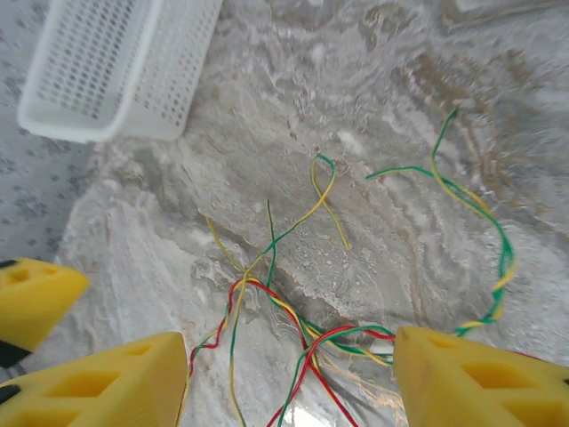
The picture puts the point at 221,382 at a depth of 34.2 cm.
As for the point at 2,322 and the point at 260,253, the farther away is the point at 260,253.
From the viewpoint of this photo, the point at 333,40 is 35.2 cm away.
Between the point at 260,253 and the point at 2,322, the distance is 20.8 cm.
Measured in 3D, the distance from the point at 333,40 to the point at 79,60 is 38.8 cm.
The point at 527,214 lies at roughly 23.7 cm from the camera.
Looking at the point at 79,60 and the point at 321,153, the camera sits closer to the point at 321,153.
